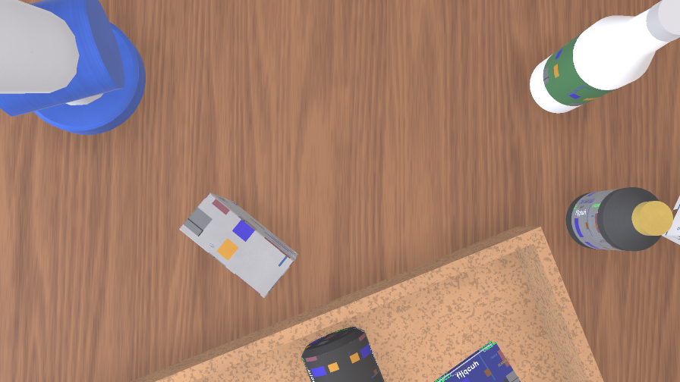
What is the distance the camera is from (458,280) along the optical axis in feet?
2.24

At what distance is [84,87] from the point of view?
0.57 m

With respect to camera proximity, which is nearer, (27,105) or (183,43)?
(27,105)

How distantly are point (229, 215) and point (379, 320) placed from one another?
23.4cm

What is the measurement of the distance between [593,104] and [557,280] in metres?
0.21

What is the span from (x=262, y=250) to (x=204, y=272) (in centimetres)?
18.0

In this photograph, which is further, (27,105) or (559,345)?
(559,345)

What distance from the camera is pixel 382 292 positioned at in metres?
0.61

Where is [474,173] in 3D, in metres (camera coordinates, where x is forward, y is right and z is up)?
(0.693, 0.141, 0.018)

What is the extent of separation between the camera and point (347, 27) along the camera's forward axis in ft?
2.28

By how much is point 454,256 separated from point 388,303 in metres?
0.09

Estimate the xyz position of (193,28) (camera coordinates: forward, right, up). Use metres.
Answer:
(0.689, -0.152, 0.169)

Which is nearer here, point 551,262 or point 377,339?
point 551,262

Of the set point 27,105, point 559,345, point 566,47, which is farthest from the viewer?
point 559,345

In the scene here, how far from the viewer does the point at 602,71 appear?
0.56 metres

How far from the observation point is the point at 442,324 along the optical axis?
0.68 m

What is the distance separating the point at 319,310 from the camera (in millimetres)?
641

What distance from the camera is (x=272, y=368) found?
0.67 m

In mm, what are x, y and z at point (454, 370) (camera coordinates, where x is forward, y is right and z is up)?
(625, 109, -170)

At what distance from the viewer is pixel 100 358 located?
66.4 centimetres

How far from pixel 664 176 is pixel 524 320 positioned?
0.709ft

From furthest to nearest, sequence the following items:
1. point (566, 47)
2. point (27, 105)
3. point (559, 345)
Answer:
point (559, 345) → point (566, 47) → point (27, 105)

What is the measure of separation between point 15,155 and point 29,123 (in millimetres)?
35
